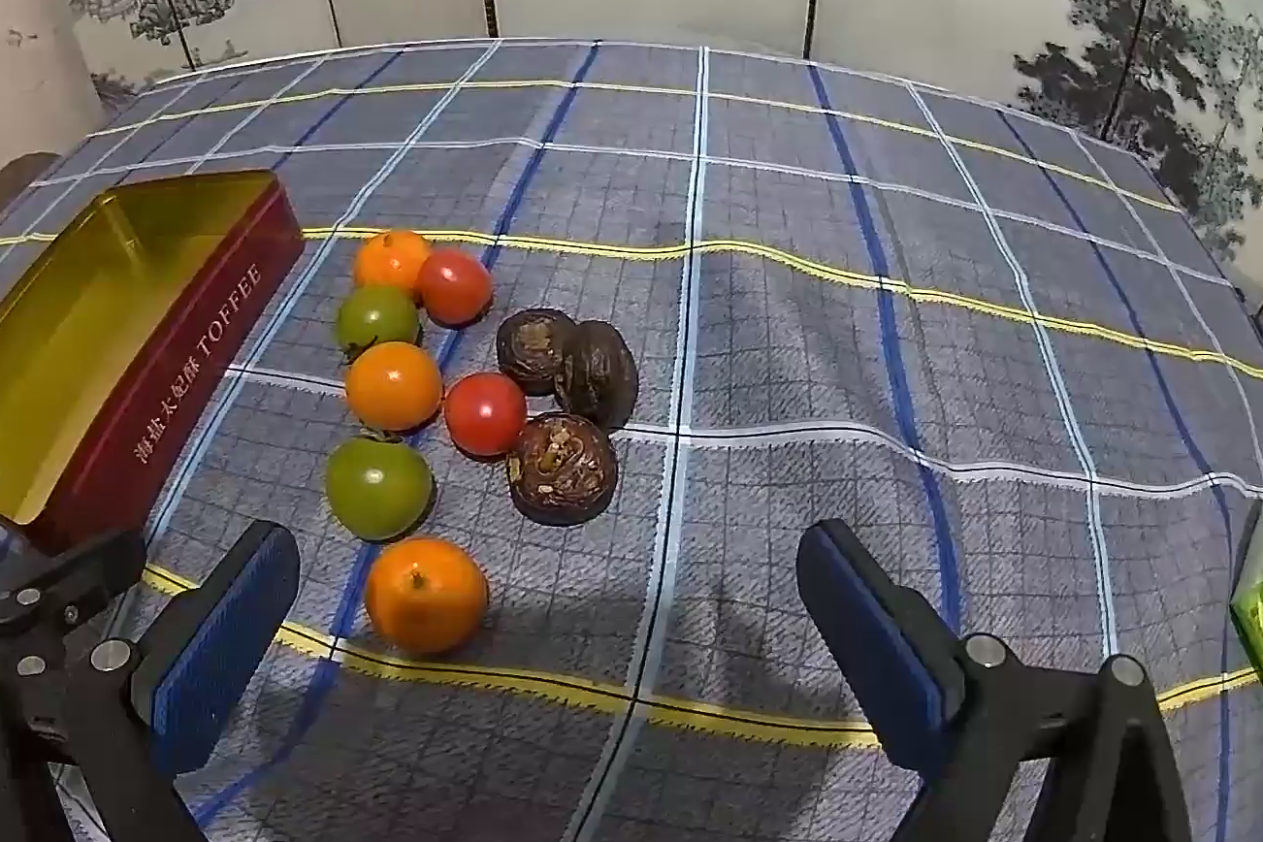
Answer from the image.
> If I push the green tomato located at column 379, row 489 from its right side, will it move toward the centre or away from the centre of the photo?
Away from the centre
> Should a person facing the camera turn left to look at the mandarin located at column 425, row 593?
No
